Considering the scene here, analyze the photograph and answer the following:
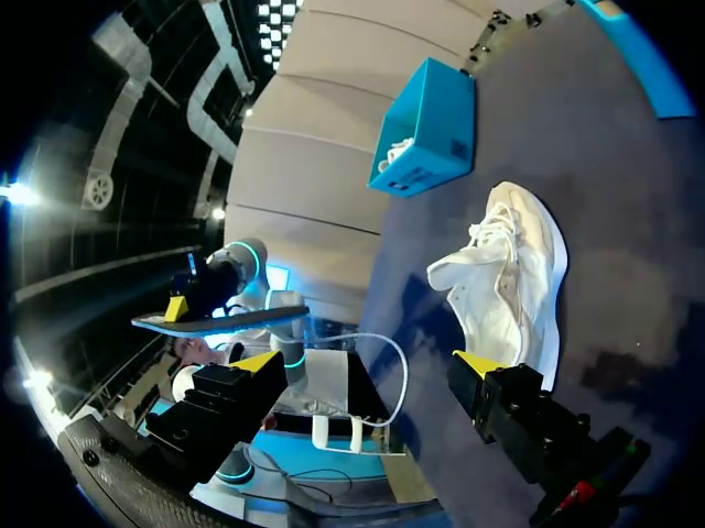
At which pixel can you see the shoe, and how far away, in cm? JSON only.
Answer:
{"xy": [513, 287], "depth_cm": 18.7}

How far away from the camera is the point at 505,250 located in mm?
208

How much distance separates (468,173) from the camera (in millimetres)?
436

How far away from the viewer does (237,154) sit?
1.568 meters

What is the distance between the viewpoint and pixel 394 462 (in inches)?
67.26

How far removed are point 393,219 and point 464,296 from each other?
2.115 feet

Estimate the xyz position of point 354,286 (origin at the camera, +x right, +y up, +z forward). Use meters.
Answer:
(-0.135, -0.154, 2.243)

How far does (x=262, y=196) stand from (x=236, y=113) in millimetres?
5261

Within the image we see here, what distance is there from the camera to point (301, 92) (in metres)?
1.604

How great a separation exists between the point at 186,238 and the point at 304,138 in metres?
5.269

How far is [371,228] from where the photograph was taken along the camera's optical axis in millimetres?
2037

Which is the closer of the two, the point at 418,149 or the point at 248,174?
the point at 418,149

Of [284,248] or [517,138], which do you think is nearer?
[517,138]

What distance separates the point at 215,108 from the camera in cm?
378.7

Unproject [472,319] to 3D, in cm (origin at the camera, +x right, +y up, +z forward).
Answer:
(12.5, -5.9, 25.5)

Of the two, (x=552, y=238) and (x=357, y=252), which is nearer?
(x=552, y=238)

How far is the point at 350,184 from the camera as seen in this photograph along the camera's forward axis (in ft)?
6.059

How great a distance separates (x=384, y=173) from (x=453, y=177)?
7.14 inches
